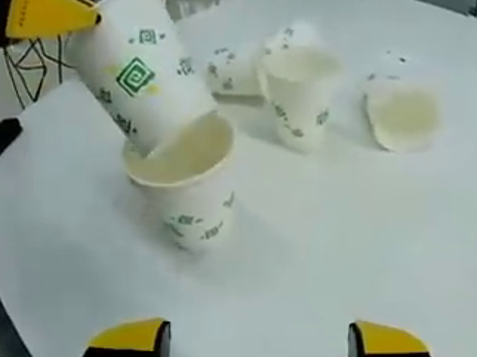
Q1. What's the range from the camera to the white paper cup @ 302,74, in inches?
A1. 10.7 in

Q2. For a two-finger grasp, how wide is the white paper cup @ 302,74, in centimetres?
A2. 5.9 cm

